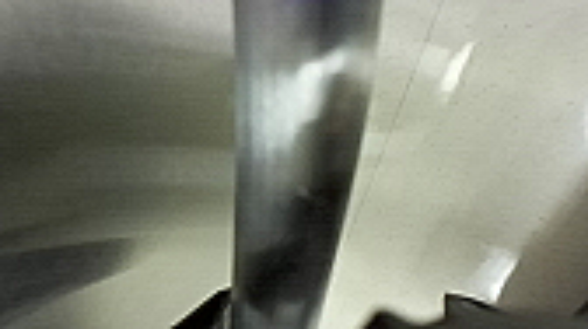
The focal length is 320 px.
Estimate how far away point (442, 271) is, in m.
0.794
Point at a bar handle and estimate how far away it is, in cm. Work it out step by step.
Location: (302, 176)
Edge pixels: (237, 163), (356, 165)
Size in pixels = sqrt((356 - 237)^2 + (165 - 163)^2) = 119 px
Physical size: about 3.4 cm
Distance = focal length * physical size / size in pixels = 320 * 3.4 / 119 = 9.1 cm
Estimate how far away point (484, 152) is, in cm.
71.3
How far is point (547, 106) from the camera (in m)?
0.684
